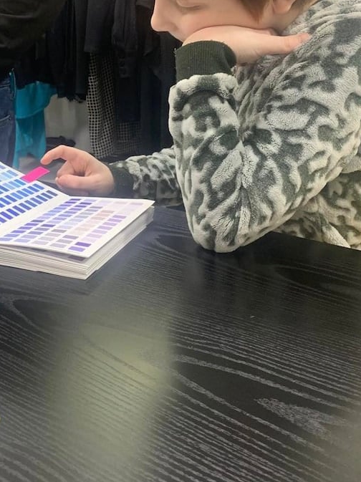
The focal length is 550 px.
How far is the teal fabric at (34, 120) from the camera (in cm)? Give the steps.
Opposite edges: (35, 81), (34, 158)
Real span: about 28.8 cm
Apparent span = sqrt((35 - 34)^2 + (158 - 81)^2) = 77 px
Distance from the camera = focal length * real span / apparent span = 550 * 28.8 / 77 = 205.7 cm
